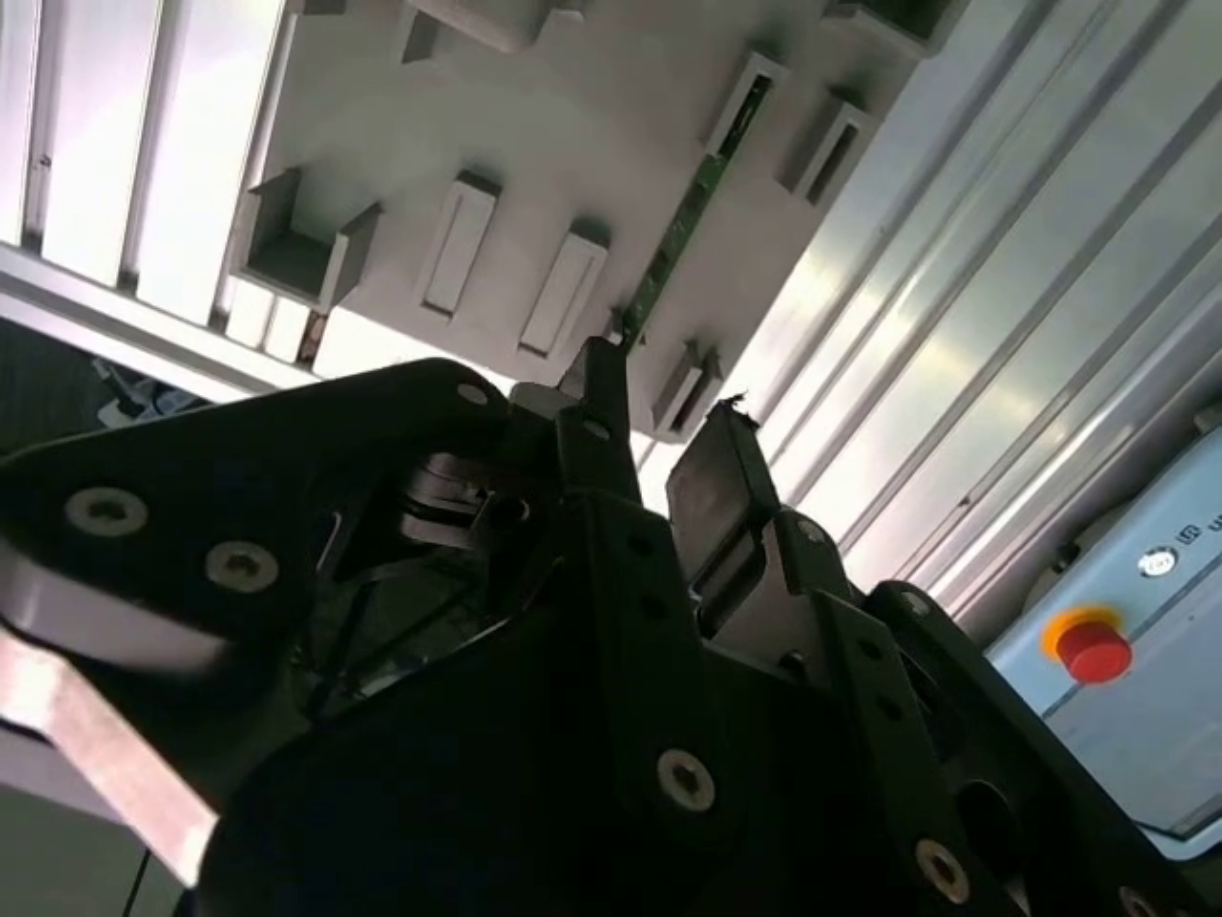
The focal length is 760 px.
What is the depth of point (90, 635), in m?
0.062
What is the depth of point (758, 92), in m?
0.257
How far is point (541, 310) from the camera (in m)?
0.311
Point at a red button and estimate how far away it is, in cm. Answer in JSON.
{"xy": [1096, 654], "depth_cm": 34.7}
